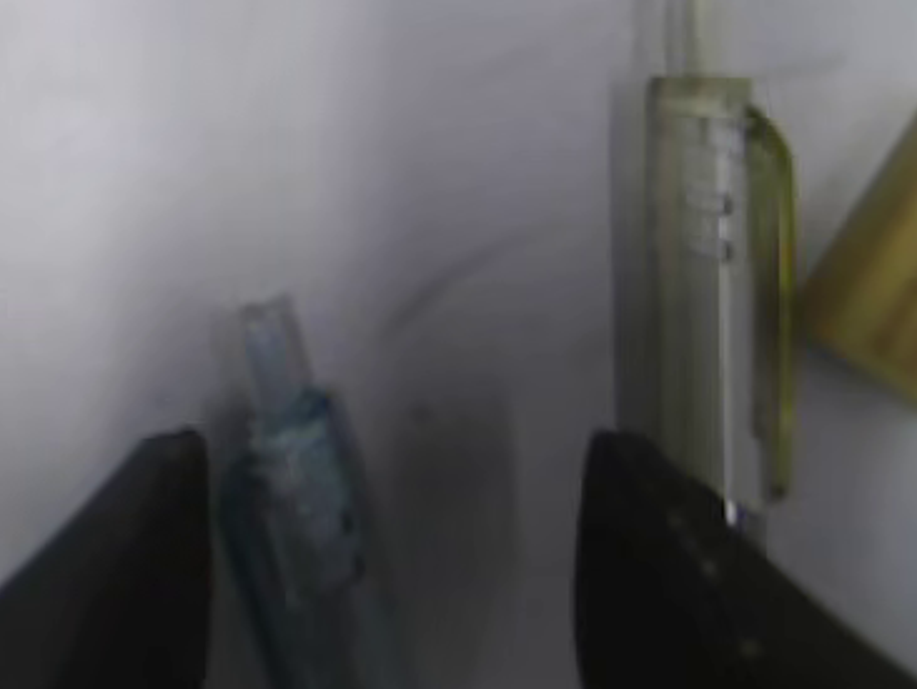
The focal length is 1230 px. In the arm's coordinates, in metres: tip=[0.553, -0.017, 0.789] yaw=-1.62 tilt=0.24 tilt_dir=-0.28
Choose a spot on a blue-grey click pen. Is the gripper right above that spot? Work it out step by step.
Blue-grey click pen: at (319, 615)
Spot straight below the gripper: (382, 488)
Error right in the image ≈ -0.007 m
Error up in the image ≈ -0.011 m
Image right, in the arm's axes = (cos(yaw), sin(yaw)) = (cos(-1.62), sin(-1.62)) = (-0.049, -0.999)
Image up, in the arm's axes = (-sin(yaw), cos(yaw)) = (0.999, -0.049)
Move = error right × image right + error up × image up = -0.007 × (-0.049, -0.999) + (-0.011) × (0.999, -0.049) = (-0.011, 0.008) m
New position = tip + move = (0.553, -0.017) + (-0.011, 0.008) = (0.542, -0.009) m
Length of the move = √((-0.011)² + 0.008²) = 0.014 m
Lined up (within 0.02 m)? 0.014 < 0.02, so yes
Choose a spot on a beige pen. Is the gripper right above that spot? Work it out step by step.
Beige pen: at (705, 289)
Spot straight below the gripper: (382, 488)
Error right in the image ≈ 0.034 m
Error up in the image ≈ 0.024 m
Image right, in the arm's axes = (cos(yaw), sin(yaw)) = (cos(-1.62), sin(-1.62)) = (-0.049, -0.999)
Image up, in the arm's axes = (-sin(yaw), cos(yaw)) = (0.999, -0.049)
Move = error right × image right + error up × image up = 0.034 × (-0.049, -0.999) + 0.024 × (0.999, -0.049) = (0.022, -0.035) m
New position = tip + move = (0.553, -0.017) + (0.022, -0.035) = (0.575, -0.052) m
Length of the move = √(0.022² + (-0.035)²) = 0.041 m
Lined up (within 0.02 m)? 0.041 ≥ 0.02, so no
